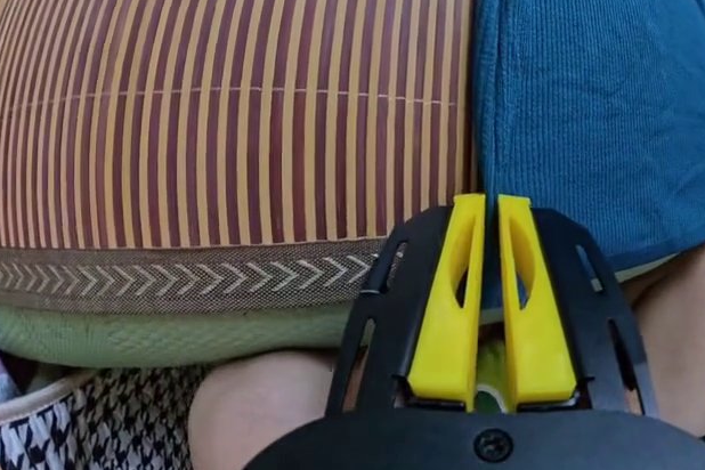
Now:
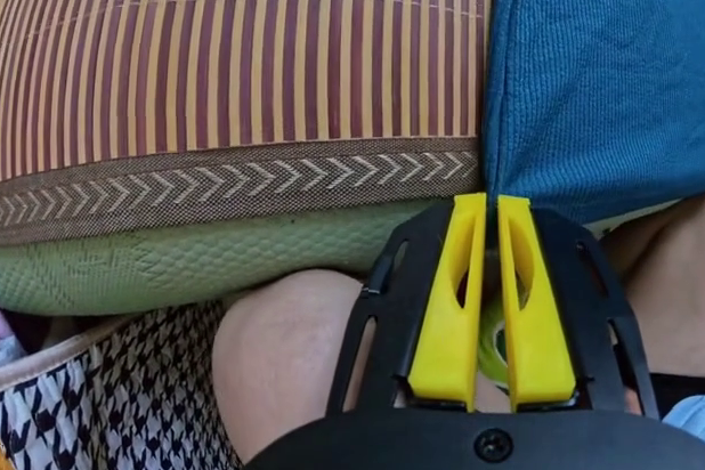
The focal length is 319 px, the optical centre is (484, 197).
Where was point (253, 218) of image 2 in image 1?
[207, 314]
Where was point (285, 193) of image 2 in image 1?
[234, 292]
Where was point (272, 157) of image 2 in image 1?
[219, 259]
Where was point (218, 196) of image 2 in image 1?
[173, 292]
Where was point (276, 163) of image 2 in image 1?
[224, 264]
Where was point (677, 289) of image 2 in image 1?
[659, 351]
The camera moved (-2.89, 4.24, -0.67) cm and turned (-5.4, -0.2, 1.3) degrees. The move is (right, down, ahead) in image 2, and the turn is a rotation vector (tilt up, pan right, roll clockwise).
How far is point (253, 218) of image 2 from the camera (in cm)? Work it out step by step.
In image 1: (207, 314)
Lens distortion: too large to triangulate
Estimated depth ≈ 13.9 cm
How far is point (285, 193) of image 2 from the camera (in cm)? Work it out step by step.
In image 1: (234, 292)
Lens distortion: too large to triangulate
Estimated depth ≈ 14.5 cm
